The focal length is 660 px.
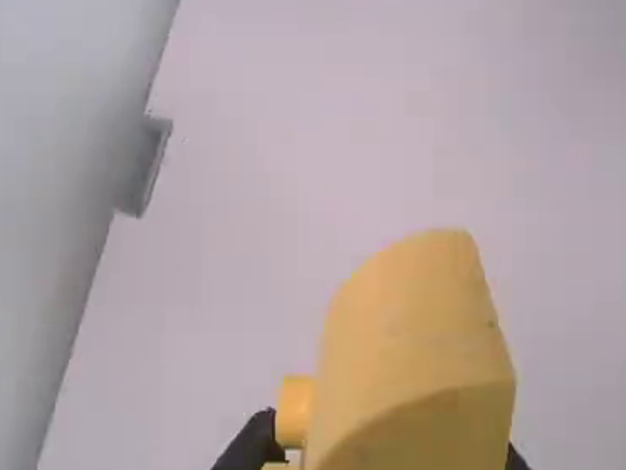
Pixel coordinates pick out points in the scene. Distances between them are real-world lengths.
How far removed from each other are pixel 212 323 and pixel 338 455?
0.317 meters

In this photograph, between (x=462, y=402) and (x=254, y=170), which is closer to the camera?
(x=462, y=402)

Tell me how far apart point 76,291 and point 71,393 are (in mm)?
69

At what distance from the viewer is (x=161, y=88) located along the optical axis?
44.2 cm

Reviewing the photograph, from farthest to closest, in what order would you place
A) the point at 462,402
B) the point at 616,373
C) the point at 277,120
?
the point at 277,120, the point at 616,373, the point at 462,402

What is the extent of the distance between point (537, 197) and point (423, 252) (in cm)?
21.6

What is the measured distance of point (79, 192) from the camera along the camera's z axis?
1.474 ft

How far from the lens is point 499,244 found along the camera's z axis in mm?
287

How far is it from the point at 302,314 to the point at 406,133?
0.107 metres

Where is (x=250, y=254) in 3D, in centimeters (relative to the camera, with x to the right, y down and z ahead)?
(-3.4, 1.0, 37.0)

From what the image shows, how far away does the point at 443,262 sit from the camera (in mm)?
81

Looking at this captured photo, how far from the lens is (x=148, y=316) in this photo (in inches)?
16.09

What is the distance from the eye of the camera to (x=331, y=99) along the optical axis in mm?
356

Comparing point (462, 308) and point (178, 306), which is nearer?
point (462, 308)

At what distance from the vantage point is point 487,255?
0.951 feet

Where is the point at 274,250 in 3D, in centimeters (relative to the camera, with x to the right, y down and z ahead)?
(-2.0, 0.8, 36.0)

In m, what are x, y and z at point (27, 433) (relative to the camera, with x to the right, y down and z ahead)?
(-0.191, 0.134, 0.462)

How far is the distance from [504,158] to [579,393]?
107mm

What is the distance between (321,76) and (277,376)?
0.164m

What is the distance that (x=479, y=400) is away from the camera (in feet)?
0.211

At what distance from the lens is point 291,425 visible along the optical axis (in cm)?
8.4

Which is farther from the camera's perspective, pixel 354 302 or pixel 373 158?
pixel 373 158

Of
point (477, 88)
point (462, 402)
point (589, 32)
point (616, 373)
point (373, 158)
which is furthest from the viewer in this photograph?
point (373, 158)
